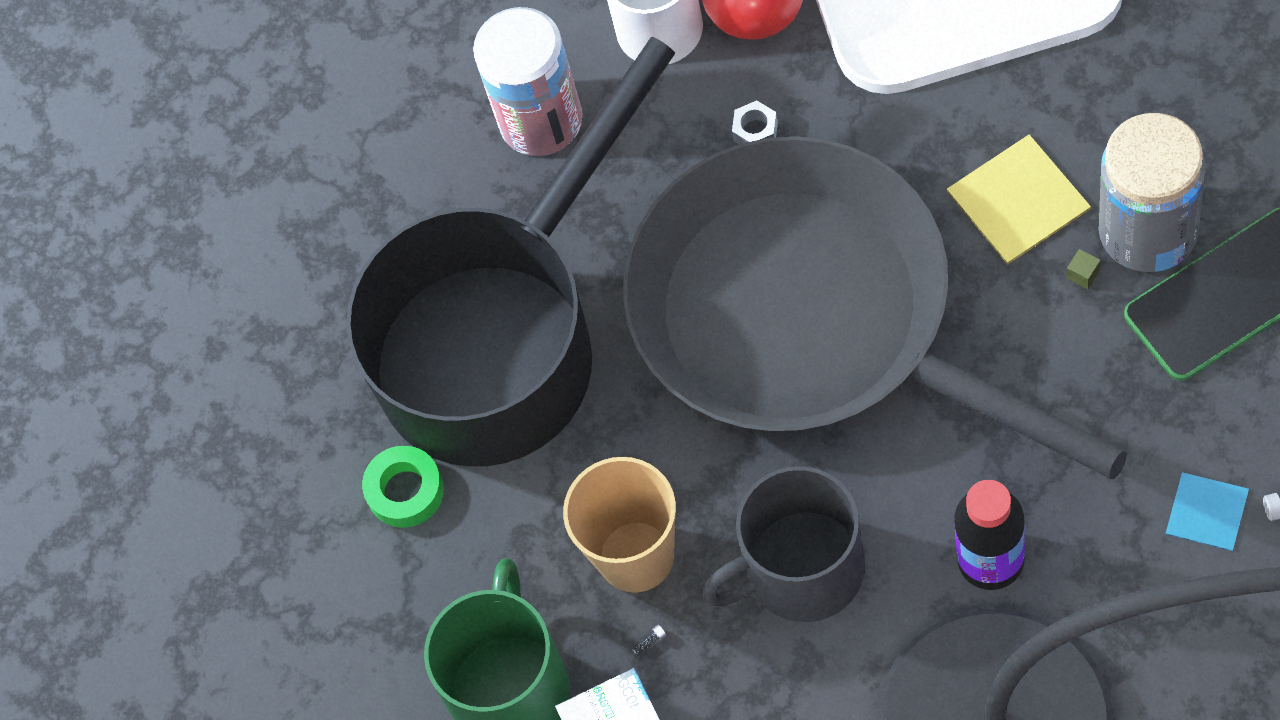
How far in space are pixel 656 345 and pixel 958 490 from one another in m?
0.247

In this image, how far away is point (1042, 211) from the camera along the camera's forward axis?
7.331 ft

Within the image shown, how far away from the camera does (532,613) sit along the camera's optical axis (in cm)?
206.0

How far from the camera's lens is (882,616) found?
2125mm

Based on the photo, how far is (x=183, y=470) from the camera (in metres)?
2.239

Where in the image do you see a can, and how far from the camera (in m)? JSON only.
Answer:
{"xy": [528, 81], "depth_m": 2.202}

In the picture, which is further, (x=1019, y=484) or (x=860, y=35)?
(x=860, y=35)

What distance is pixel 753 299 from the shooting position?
2.234 meters

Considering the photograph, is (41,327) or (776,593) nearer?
(776,593)

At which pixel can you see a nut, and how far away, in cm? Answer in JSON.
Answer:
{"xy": [752, 115], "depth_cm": 229.3}

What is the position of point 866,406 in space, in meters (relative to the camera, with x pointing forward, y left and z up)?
(2.144, -0.163, -0.033)

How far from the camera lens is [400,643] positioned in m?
2.162

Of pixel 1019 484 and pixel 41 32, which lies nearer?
pixel 1019 484

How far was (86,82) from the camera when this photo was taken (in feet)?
7.837

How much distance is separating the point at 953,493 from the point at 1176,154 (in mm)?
290

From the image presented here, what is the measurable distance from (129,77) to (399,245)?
0.328 meters

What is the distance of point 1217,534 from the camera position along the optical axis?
6.947 feet

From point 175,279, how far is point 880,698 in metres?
0.646

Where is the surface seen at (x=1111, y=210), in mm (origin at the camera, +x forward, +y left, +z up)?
(2145, -340, 108)
